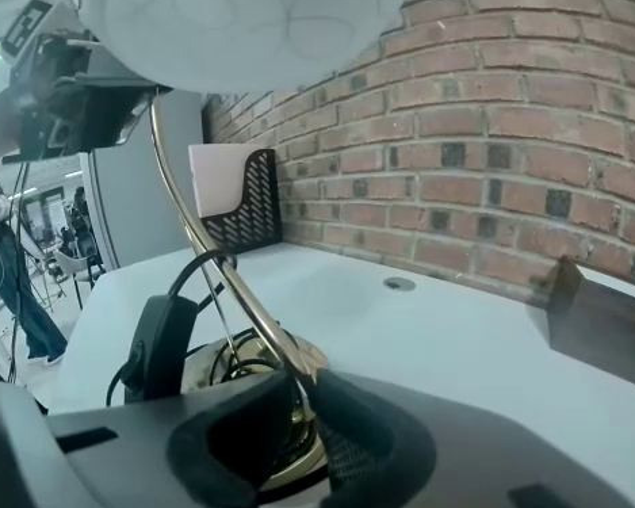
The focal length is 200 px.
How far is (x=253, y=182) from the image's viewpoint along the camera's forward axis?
58.8cm

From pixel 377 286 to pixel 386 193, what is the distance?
0.640 feet

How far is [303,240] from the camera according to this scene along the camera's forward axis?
2.044 feet

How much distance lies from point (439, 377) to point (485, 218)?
271mm

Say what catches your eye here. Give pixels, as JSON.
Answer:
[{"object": "switch", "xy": [156, 336]}, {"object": "stem", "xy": [191, 220]}]

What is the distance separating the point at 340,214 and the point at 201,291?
1.194 ft

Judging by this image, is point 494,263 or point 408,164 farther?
point 408,164

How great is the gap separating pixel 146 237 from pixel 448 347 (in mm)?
1049

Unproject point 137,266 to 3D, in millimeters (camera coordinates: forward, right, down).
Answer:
(561, -622, 30)

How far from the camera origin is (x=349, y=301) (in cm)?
31.2

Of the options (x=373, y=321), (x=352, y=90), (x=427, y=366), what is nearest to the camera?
(x=427, y=366)

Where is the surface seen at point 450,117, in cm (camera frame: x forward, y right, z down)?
(28.4, 22.5, -23.5)

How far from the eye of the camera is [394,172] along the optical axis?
384mm

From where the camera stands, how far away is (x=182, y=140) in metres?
0.760

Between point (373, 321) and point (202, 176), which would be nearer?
point (373, 321)

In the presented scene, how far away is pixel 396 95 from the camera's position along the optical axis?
0.332 metres

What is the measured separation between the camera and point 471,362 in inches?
6.87

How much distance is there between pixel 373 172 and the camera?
0.417m
